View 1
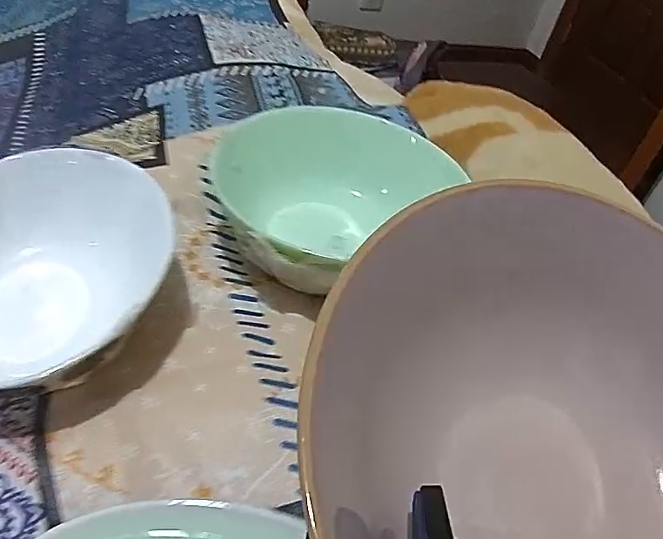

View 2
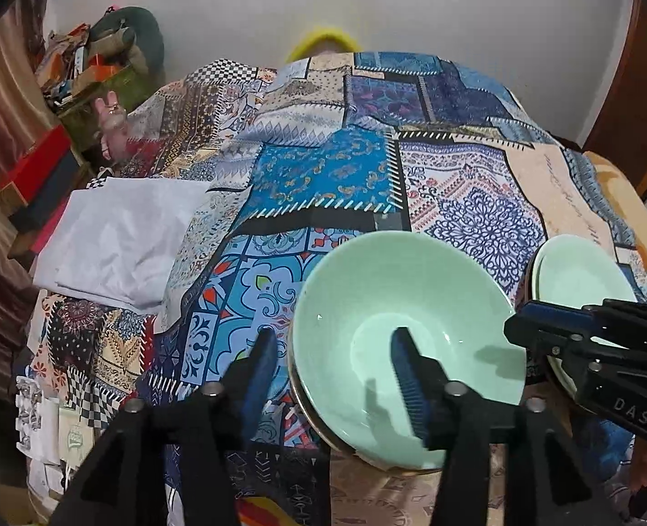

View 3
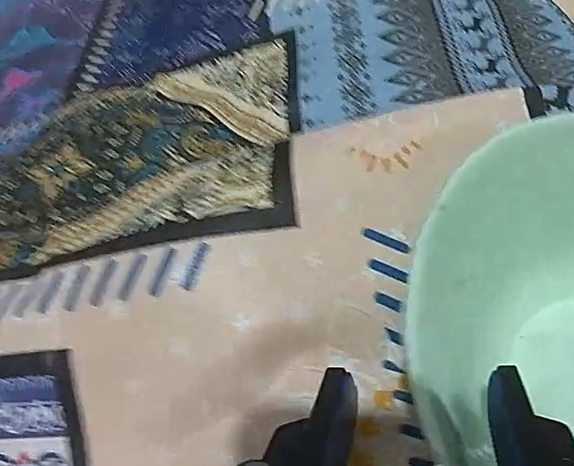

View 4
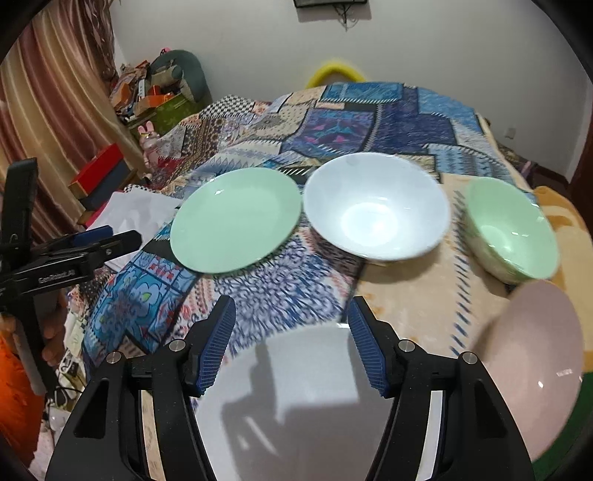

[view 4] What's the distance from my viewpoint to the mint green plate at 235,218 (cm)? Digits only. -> 31
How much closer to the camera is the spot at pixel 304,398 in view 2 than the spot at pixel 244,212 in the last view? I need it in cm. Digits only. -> 19
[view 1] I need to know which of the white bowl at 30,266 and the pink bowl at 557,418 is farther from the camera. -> white bowl
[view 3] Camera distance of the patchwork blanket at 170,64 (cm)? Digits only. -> 29
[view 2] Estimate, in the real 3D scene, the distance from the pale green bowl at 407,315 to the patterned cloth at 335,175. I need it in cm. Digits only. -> 20
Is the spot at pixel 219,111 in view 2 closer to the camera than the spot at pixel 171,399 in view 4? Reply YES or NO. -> NO
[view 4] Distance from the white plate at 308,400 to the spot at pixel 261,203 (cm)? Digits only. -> 25
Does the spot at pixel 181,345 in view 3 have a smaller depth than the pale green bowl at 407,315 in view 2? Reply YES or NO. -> YES
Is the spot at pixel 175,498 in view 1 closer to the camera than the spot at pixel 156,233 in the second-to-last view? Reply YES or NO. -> NO
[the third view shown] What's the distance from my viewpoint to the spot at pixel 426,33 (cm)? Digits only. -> 25
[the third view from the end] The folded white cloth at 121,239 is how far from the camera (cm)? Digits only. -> 45
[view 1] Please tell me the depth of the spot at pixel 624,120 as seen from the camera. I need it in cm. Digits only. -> 178
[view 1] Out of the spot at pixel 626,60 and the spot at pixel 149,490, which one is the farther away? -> spot at pixel 626,60
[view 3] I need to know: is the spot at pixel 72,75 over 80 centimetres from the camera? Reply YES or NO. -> NO
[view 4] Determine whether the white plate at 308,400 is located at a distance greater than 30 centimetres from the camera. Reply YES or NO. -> NO
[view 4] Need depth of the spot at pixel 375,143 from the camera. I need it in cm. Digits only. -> 46
